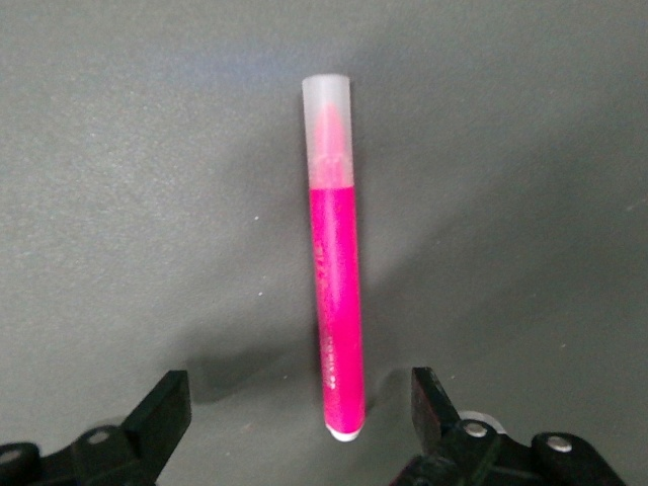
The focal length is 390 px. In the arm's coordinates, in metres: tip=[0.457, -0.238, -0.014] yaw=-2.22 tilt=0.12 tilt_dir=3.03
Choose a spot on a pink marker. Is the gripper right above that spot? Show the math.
Pink marker: at (336, 304)
Spot straight below the gripper: (302, 395)
Error right in the picture ~ 0.014 m
Error up in the picture ~ 0.047 m
Picture right, in the arm's axes = (cos(yaw), sin(yaw)) = (cos(-2.22), sin(-2.22)) = (-0.605, -0.797)
Picture up, in the arm's axes = (-sin(yaw), cos(yaw)) = (0.797, -0.605)
Move = error right * picture right + error up * picture up = 0.014 * (-0.605, -0.797) + 0.047 * (0.797, -0.605) = (0.029, -0.040) m
Target = tip + move = (0.457, -0.238) + (0.029, -0.040) = (0.486, -0.278) m
Distance to move = sqrt(0.029**2 + (-0.040)**2) = 0.049 m
Lined up (within 0.02 m)? 0.049 >= 0.02, so no
